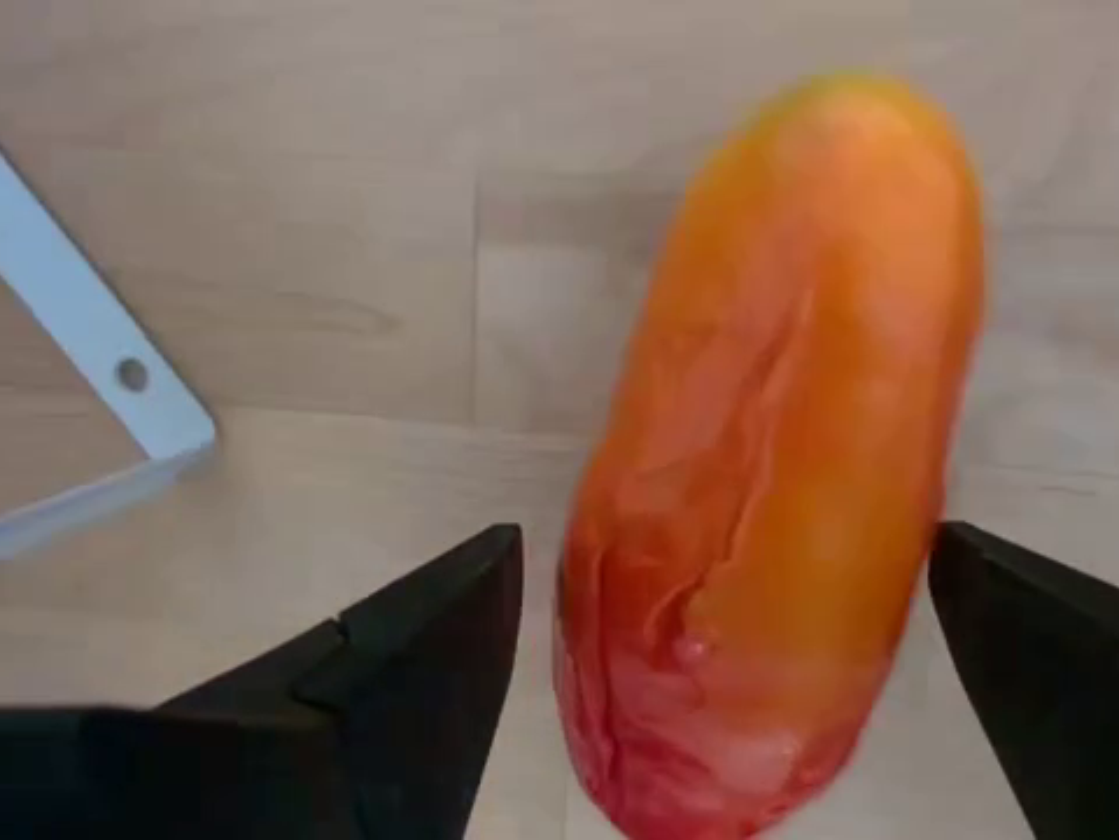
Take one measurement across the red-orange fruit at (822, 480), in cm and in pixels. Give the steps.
Physical span ~ 4.7 cm
Opposite edges: (612, 413), (938, 518)
Apparent span = sqrt((938 - 612)**2 + (518 - 413)**2) = 342 px
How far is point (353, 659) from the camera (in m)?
0.066
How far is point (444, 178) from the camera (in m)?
0.138
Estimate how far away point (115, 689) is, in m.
0.162
